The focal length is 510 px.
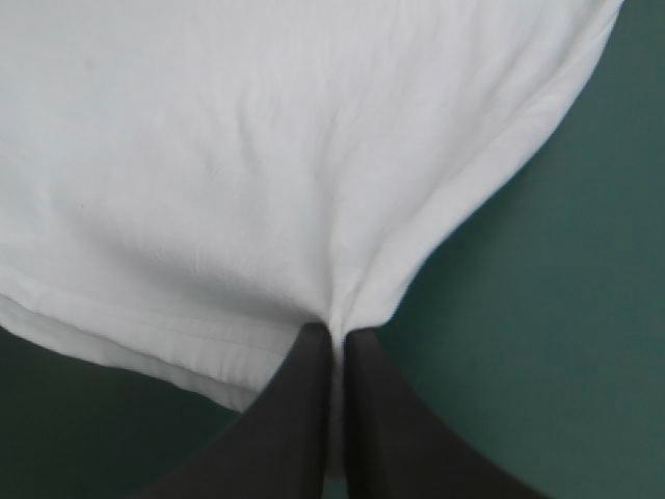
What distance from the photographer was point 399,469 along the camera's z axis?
6.5 centimetres

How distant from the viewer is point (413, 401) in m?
0.085

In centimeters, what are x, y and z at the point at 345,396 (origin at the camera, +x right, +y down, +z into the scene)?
(0.3, 3.5, 10.4)

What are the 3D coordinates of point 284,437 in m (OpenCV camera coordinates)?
(-0.007, 0.030, 0.074)

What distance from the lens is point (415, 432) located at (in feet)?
0.247

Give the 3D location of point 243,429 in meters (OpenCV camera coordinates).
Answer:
(-0.013, 0.030, 0.076)

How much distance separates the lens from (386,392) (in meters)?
0.087

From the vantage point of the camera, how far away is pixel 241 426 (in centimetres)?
7.7

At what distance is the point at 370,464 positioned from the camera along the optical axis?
66 millimetres

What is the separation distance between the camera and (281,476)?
0.063m

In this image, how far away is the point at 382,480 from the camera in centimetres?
6.3

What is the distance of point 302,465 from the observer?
6.7 cm

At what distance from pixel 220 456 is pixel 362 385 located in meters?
0.030
